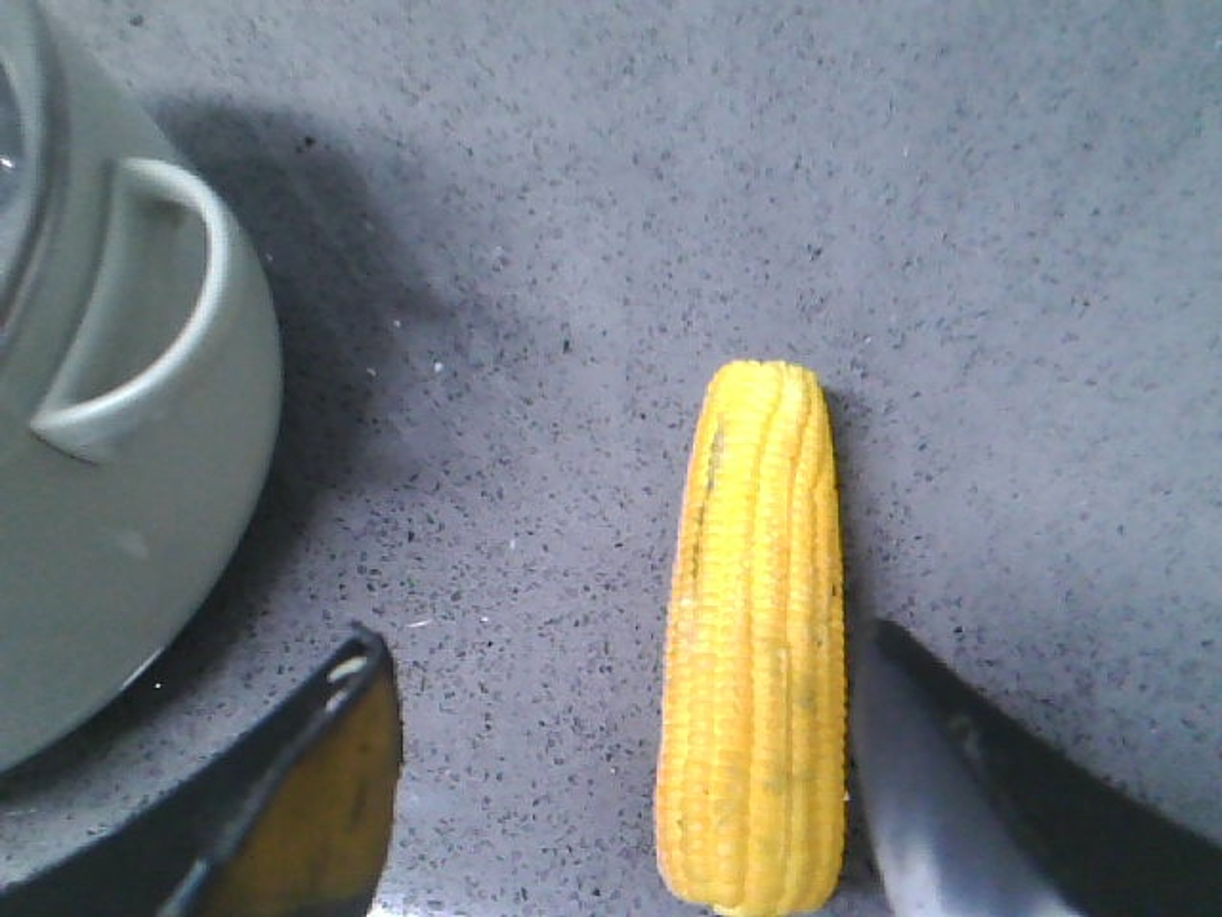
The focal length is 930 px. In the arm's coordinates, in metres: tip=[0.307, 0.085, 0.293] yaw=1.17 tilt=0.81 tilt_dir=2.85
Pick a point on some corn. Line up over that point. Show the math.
Corn: at (749, 803)
Where the gripper would land: (689, 786)
Gap right in the image ≈ 0.014 m
Gap up in the image ≈ -0.005 m
Image right, in the arm's axes = (cos(yaw), sin(yaw)) = (cos(1.17), sin(1.17)) = (0.390, 0.921)
Image up, in the arm's axes = (-sin(yaw), cos(yaw)) = (-0.921, 0.390)
Move = gap right * image right + gap up * image up = 0.014 * (0.390, 0.921) + (-0.005) * (-0.921, 0.390) = (0.010, 0.011) m
New position = tip + move = (0.307, 0.085) + (0.010, 0.011) = (0.317, 0.096) m
Distance to move = sqrt(0.010^2 + 0.011^2) = 0.015 m
Lined up before moving (within 0.02 m)? 0.015 < 0.02, so yes
